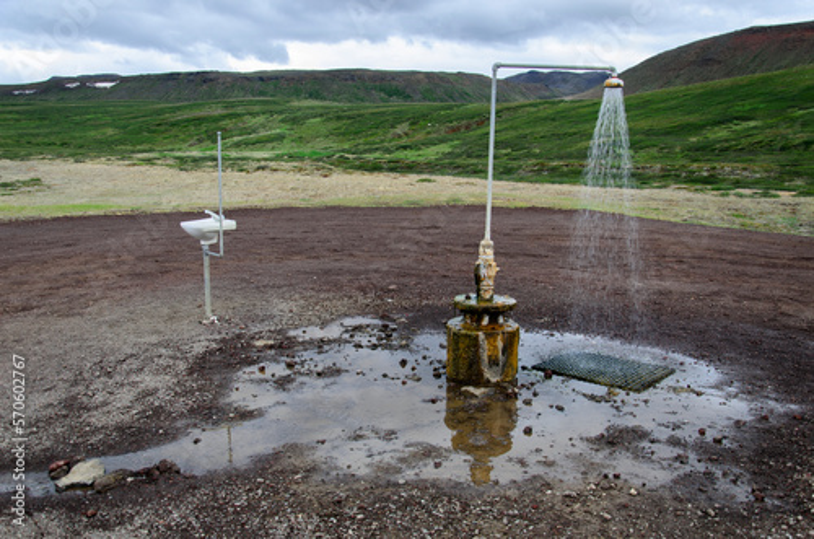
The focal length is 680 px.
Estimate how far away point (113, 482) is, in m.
5.598
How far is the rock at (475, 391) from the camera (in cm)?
769.9
